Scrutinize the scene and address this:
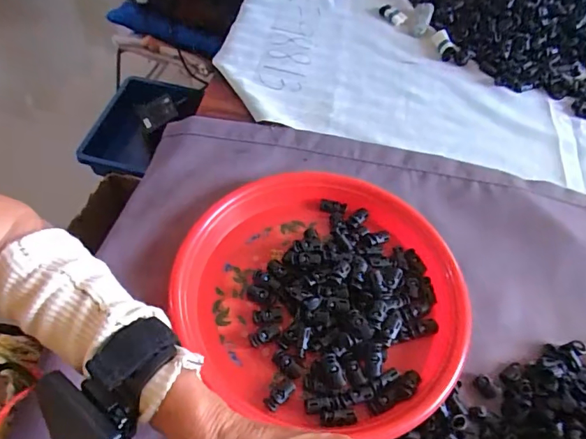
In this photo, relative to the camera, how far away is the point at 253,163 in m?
0.513

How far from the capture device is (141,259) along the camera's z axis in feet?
1.432

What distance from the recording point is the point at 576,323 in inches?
16.76

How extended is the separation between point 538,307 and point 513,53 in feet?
1.232

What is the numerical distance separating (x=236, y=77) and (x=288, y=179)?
0.199 metres

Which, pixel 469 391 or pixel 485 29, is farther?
pixel 485 29

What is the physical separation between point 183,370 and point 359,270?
0.207 m

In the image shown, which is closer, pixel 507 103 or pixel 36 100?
pixel 507 103

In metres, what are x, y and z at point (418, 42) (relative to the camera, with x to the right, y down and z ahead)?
(0.178, -0.253, 0.664)

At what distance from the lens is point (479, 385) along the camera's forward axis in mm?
384

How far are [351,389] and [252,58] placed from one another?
442 mm

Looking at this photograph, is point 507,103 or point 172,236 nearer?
point 172,236

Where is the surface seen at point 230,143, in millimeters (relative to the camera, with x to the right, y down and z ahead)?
(-72, -88, 522)

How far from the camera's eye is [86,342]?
0.264 meters

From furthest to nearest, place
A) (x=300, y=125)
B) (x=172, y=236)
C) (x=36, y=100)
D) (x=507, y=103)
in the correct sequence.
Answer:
(x=36, y=100)
(x=507, y=103)
(x=300, y=125)
(x=172, y=236)

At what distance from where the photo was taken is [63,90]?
1927 mm

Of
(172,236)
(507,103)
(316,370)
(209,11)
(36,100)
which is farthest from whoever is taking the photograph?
(36,100)

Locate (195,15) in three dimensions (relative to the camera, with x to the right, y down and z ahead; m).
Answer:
(-0.209, -0.438, 0.973)

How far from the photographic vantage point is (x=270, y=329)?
0.392m

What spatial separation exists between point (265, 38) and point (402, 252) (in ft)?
1.230

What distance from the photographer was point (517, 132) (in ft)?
1.891

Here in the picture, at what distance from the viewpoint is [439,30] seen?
0.664 metres

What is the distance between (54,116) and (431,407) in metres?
2.081
